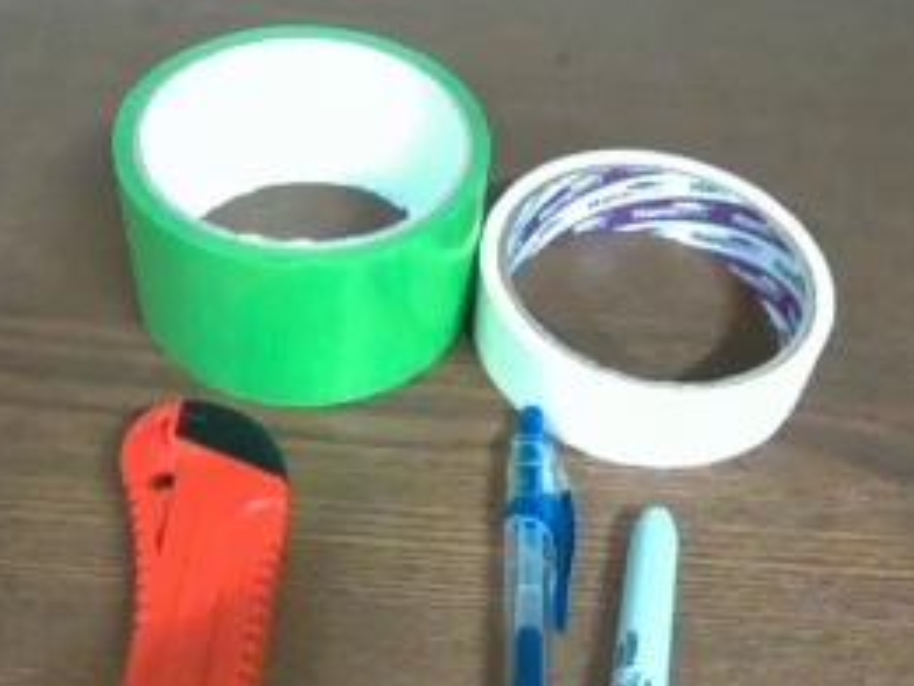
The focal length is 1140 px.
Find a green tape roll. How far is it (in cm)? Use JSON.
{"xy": [302, 323], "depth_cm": 25.8}
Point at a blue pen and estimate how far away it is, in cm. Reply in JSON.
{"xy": [537, 516], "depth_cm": 25.5}
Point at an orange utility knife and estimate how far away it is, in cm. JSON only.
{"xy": [201, 463], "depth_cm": 24.7}
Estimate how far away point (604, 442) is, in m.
0.273
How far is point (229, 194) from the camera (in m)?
0.326
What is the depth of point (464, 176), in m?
0.268
